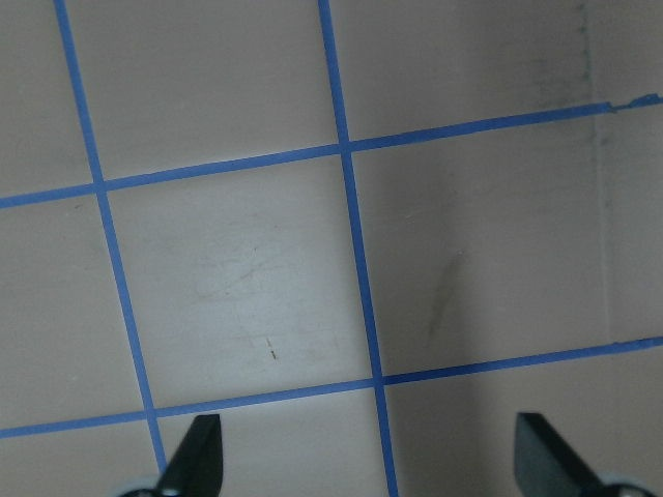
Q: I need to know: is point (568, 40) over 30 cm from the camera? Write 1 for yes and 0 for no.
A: 1
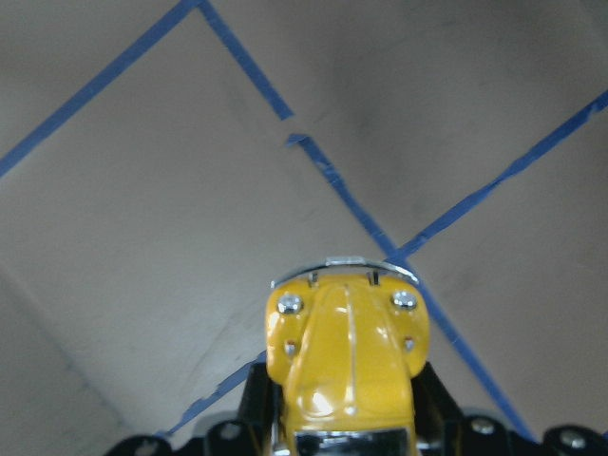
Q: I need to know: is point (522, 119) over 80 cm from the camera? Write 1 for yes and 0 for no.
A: 0
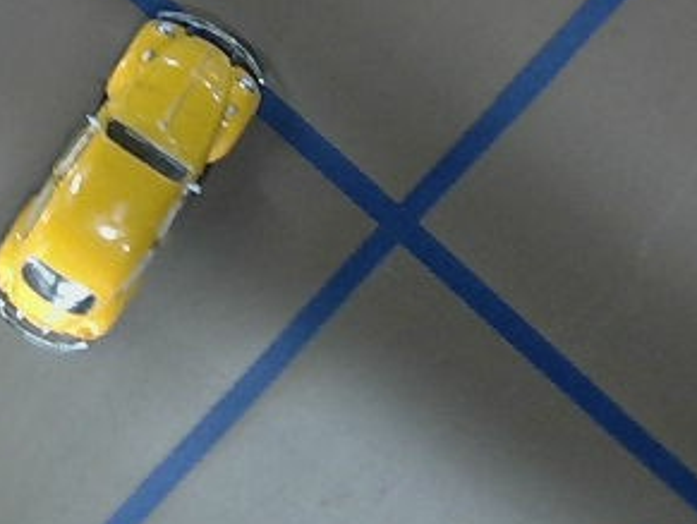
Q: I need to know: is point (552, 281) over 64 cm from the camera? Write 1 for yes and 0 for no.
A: 0
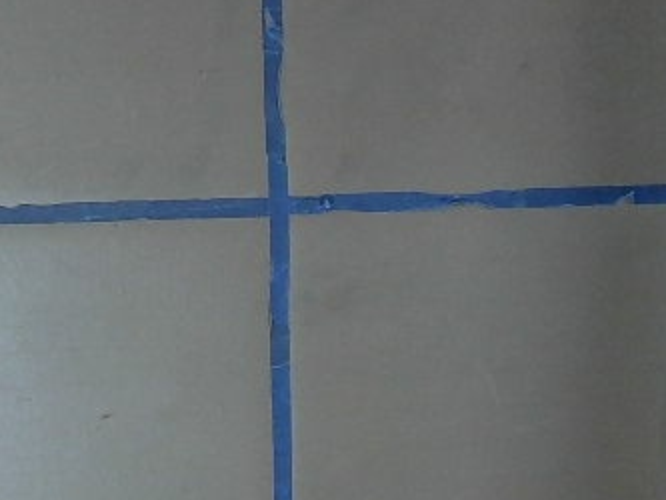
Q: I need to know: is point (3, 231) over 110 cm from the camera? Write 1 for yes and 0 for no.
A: 0
